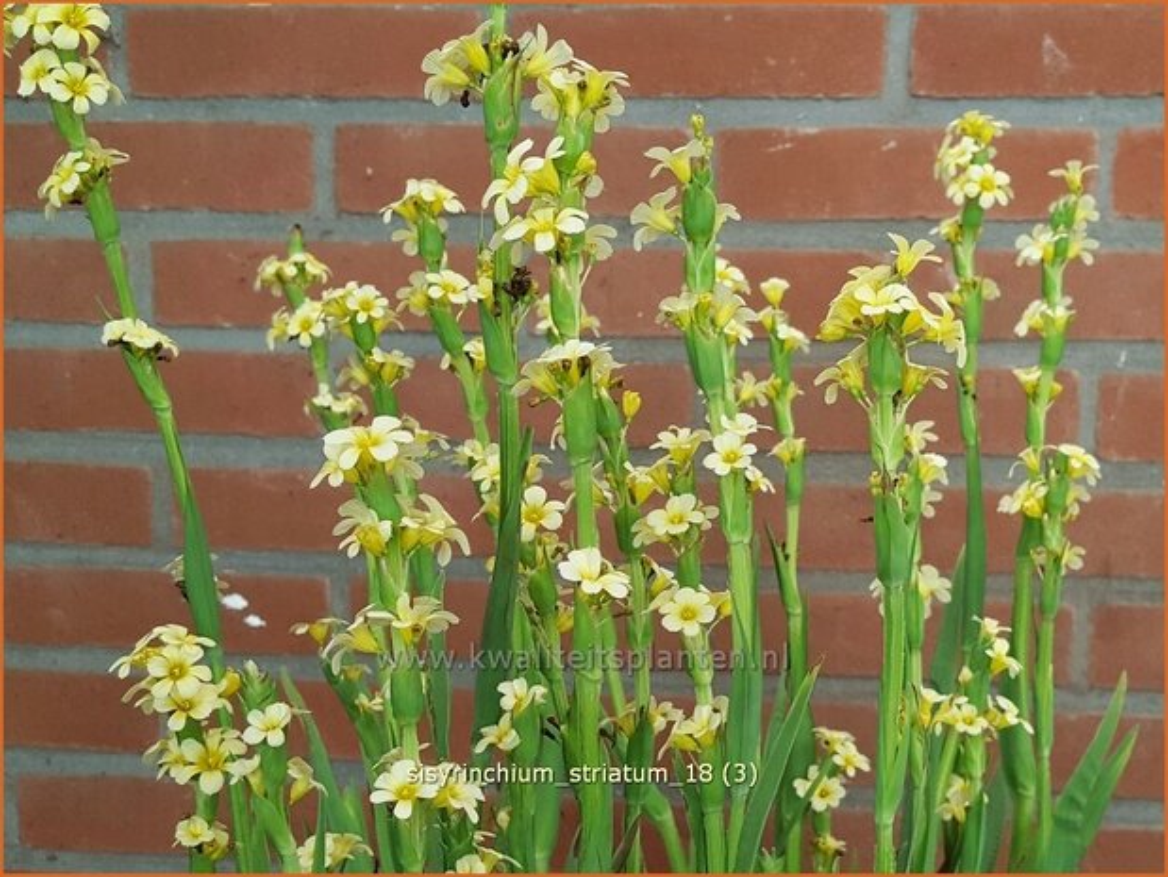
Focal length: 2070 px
How far away does the green leaf at (500, 596) sit from the point where this was shot (centimeters)?
88.4 cm
In three-dimensional space, how far apart are the flower cluster at (891, 321) and the open bloom at (367, 444) (centimeters)?
21.3 cm
how far away is the yellow flower at (414, 617) from the camera in this shot
Measure in centimeters.
83.1 cm
In this picture, how far from the camera is the tall flower stalk at (968, 304) (centimeters)?
101.9 cm
Compute the depth difference, the spot at (1142, 136) minus the open bloom at (367, 444). Measure in centimeters.
39.6 cm
